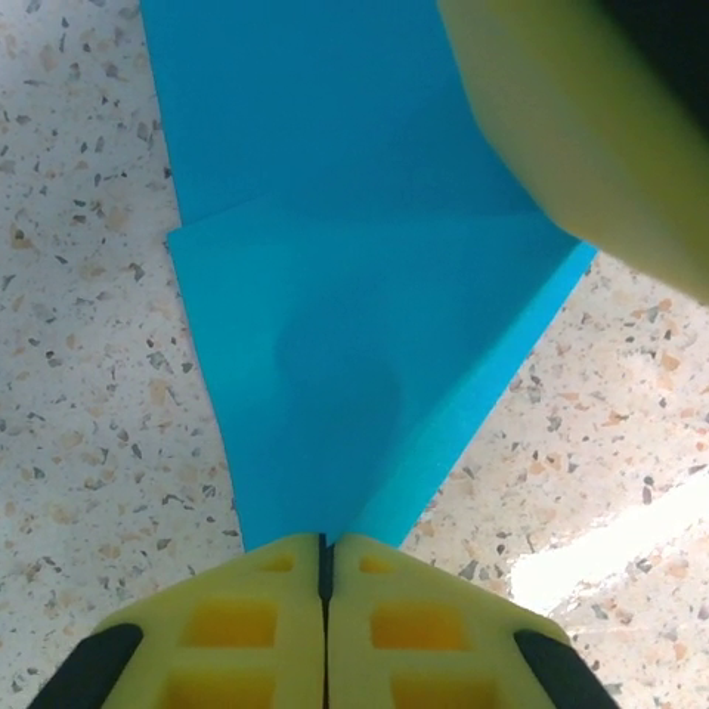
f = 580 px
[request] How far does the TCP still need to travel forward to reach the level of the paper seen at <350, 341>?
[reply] 3.1 cm
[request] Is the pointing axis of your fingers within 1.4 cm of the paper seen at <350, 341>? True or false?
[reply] false
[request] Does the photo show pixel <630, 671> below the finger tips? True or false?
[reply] true
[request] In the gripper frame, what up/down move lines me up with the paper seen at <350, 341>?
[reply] up: 2.5 cm
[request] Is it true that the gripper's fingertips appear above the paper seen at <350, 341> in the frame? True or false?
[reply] false
